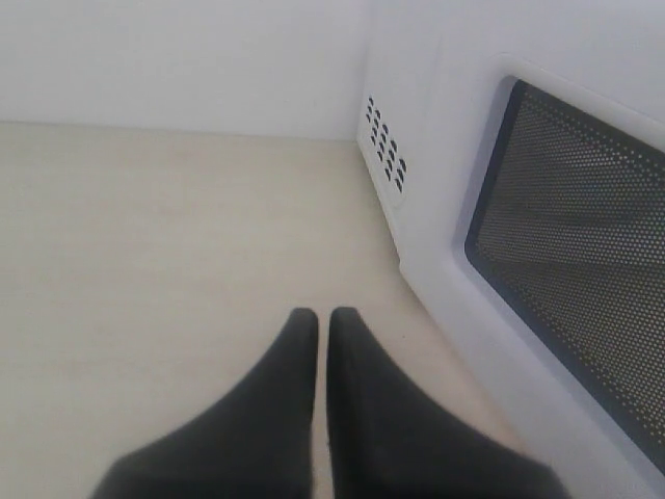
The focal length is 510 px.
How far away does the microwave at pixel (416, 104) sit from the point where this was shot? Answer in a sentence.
The z-distance from the camera to the microwave at pixel (416, 104) is 16.6 in.

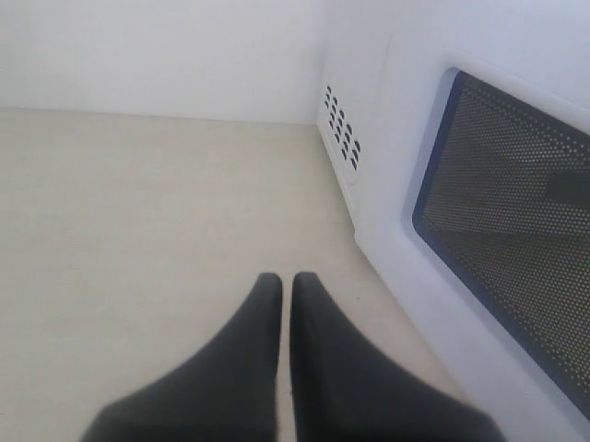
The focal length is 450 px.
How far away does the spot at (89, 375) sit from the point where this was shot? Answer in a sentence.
The z-distance from the camera to the spot at (89, 375) is 11.7 in.

